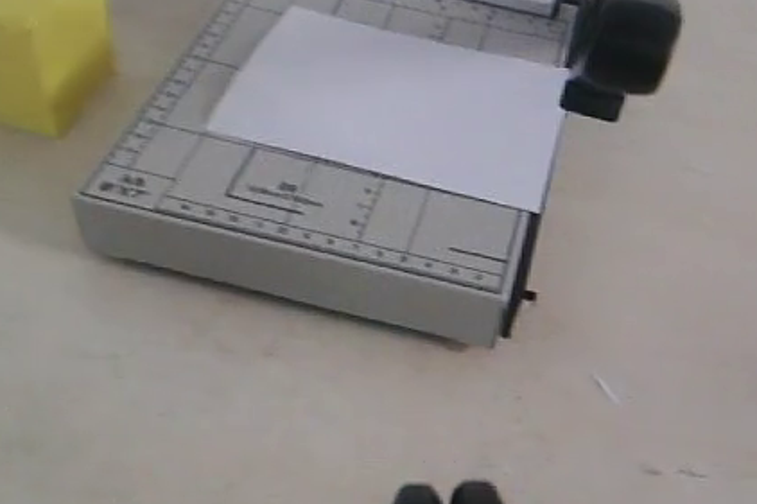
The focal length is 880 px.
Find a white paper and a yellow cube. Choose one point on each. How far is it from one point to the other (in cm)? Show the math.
White paper: at (393, 106), depth ~ 40.9 cm
Yellow cube: at (15, 34), depth ~ 38.9 cm
Difference in the image plane ~ 16.6 cm
Depth difference = 40.9 - 38.9 = 2.0 cm
Distance = sqrt(difference in the image plane**2 + depth difference**2) = sqrt(16.6**2 + 2.0**2) = 16.7 cm
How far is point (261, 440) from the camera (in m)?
0.33
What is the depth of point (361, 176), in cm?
37.6
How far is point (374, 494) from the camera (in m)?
0.32
